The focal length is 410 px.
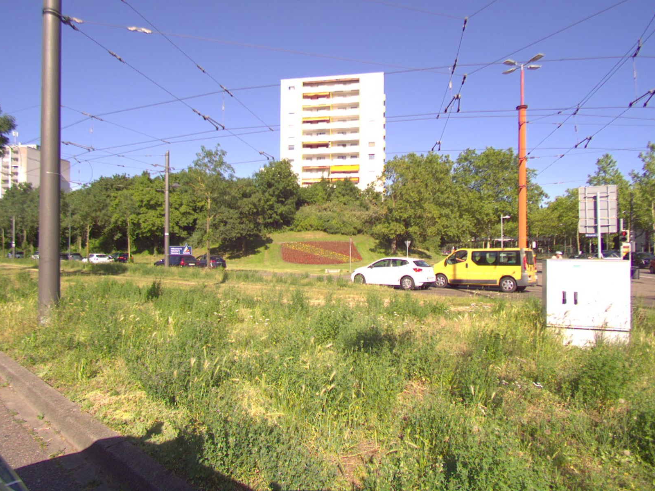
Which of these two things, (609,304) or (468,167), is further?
(468,167)

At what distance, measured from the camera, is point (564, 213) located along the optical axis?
6821cm

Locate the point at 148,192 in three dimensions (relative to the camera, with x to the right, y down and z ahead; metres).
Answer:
(-23.65, -6.74, 52.55)

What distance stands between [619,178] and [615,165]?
2.02 metres

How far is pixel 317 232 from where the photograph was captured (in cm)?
5436

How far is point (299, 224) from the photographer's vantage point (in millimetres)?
53913

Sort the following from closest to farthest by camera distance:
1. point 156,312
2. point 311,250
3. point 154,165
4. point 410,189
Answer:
point 156,312 < point 154,165 < point 410,189 < point 311,250

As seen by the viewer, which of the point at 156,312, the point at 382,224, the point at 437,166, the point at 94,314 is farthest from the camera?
the point at 437,166

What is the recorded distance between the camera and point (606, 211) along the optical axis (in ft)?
99.0

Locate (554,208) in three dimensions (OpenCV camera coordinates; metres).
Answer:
(37.02, -6.00, 69.34)

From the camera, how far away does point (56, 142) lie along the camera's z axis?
6.73m

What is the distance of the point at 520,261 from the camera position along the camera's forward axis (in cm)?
1828

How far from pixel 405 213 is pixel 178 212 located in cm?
2935

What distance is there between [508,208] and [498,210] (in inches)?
60.7

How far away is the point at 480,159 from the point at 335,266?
44.4m

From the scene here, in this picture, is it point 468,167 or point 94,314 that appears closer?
point 94,314

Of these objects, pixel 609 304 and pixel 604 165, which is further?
pixel 604 165

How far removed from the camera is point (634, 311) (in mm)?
6487

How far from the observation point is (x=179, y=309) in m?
7.68

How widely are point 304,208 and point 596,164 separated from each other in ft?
129

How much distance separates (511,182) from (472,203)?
6.90m

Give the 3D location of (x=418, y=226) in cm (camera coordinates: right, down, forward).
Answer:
(1024, -212, 4669)

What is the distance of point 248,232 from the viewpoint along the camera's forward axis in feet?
143
